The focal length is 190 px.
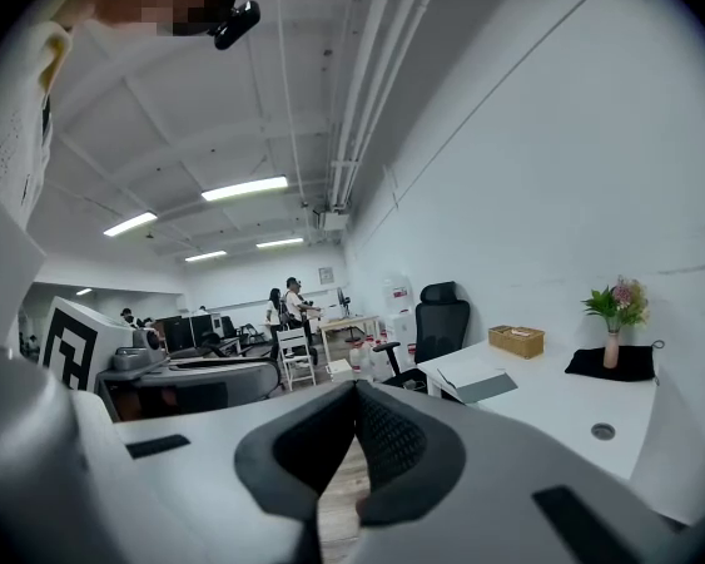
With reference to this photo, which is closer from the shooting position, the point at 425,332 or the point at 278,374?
the point at 278,374

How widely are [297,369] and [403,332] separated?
178.5 centimetres

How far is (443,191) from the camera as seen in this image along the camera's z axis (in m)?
1.282

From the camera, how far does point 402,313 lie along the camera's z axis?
79.64 inches

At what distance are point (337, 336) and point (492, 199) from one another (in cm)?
468.2

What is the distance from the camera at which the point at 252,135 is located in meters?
2.096

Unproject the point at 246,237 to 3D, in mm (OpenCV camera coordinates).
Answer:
(-2708, -1146, 4431)

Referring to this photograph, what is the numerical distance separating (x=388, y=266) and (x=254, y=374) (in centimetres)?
255.3

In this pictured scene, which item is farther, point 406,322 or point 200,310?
point 200,310

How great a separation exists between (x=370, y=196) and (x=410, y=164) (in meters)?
1.298

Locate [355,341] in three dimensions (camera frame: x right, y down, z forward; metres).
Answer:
(0.053, 1.355, 4.176)

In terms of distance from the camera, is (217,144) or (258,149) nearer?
(217,144)

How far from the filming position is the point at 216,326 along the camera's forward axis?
2454 mm

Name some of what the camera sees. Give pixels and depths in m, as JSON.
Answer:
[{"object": "notebook", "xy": [491, 389], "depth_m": 0.490}]

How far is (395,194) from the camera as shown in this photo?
6.790 ft

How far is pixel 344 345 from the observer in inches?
160.71

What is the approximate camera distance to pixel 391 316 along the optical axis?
2.042 m

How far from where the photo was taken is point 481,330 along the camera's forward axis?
1.095 meters
